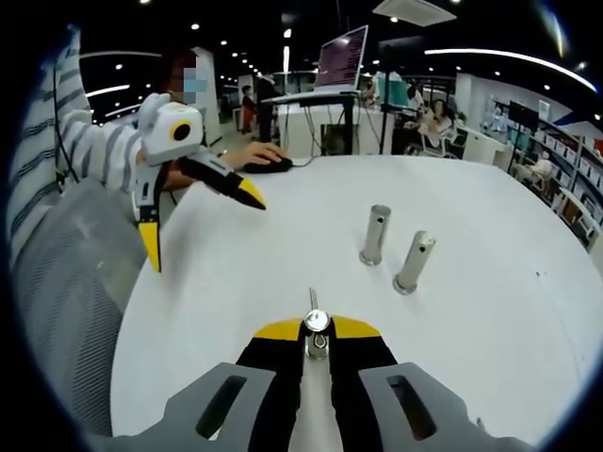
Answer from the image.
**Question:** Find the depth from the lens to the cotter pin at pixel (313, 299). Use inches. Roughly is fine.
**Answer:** 7 inches.

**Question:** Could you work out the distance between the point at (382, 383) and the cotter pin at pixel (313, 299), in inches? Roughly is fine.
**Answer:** 5 inches.

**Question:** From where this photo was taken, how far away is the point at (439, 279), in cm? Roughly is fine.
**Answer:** 19 centimeters.

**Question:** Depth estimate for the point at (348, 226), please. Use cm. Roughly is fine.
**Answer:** 26 centimeters.

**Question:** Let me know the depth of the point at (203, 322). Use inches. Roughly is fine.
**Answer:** 6 inches.

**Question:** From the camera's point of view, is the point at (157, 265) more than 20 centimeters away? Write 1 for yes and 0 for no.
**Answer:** 0

